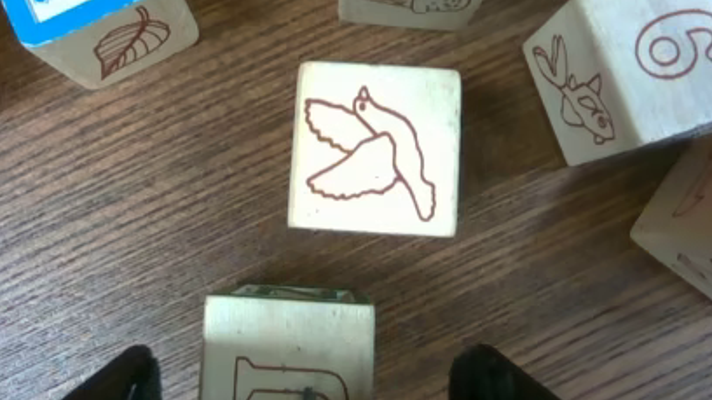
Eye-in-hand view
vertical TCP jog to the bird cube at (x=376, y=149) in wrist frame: Up 1.3 inches.
